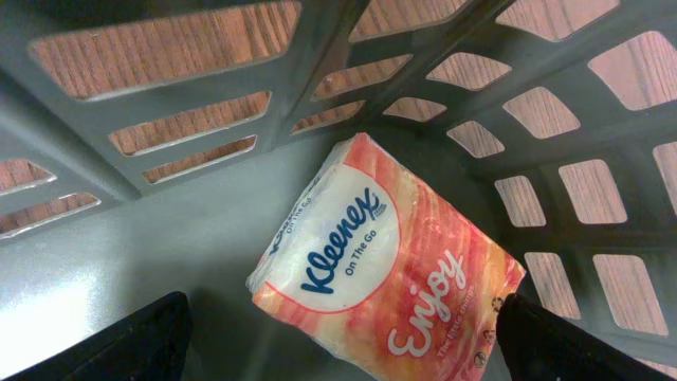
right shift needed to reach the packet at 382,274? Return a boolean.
true
